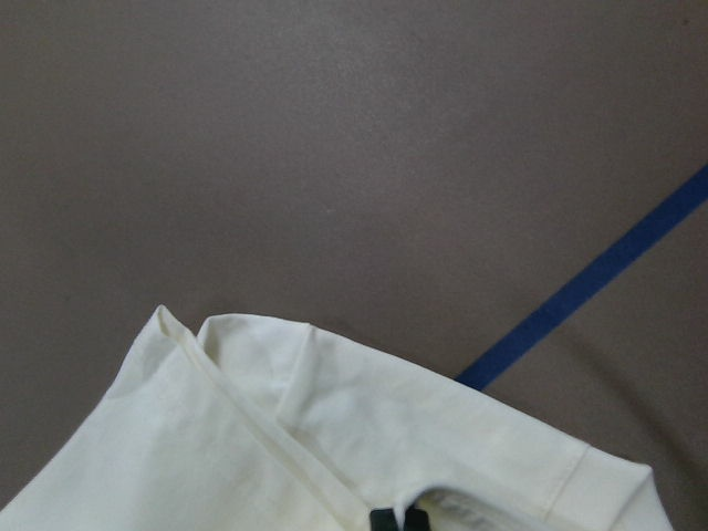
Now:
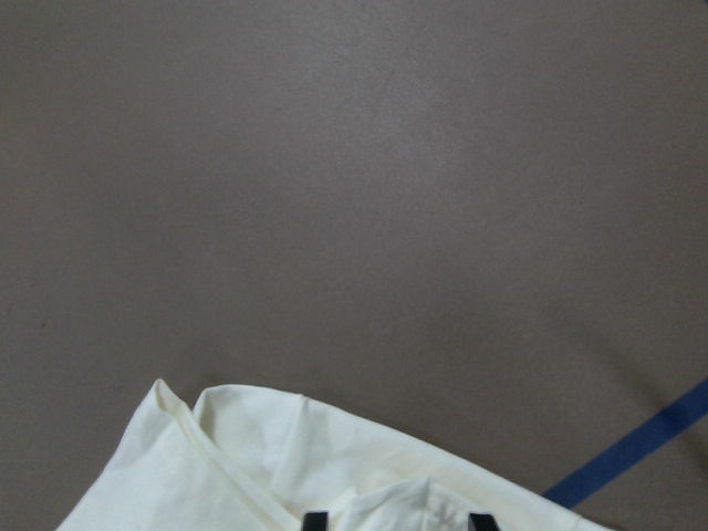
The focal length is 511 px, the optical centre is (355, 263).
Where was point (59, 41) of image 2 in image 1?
out of view
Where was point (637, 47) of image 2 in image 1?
out of view
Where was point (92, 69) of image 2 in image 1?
out of view
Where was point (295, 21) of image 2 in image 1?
out of view
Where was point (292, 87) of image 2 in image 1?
out of view
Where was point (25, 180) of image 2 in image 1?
out of view
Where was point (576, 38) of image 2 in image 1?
out of view
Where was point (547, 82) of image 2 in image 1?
out of view
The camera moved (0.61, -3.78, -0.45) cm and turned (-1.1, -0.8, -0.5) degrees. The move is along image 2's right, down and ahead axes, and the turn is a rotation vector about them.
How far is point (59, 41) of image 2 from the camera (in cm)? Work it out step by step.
Match in image 1: out of view, so can't triangulate
Estimated depth ~ 27.4 cm
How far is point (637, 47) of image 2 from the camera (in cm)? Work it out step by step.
Match in image 1: out of view, so can't triangulate
Estimated depth ~ 21.7 cm
